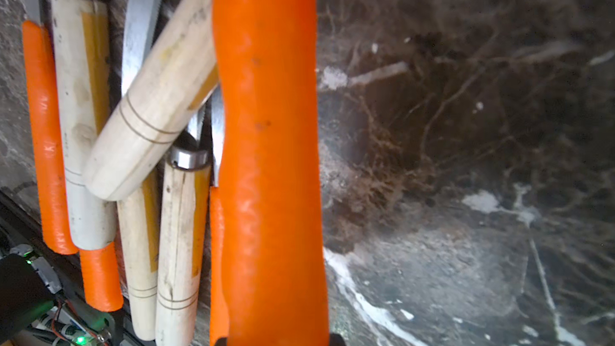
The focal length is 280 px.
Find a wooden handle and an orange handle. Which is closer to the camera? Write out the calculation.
Wooden handle: at (186, 184), depth ~ 13.3 cm
Orange handle: at (40, 64), depth ~ 16.0 cm
Compare the depths: 13.3 < 16.0
Closer: wooden handle
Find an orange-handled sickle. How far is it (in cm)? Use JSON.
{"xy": [99, 262], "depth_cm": 20.6}
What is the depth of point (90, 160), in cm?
12.5
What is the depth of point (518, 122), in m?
0.083
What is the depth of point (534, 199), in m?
0.089
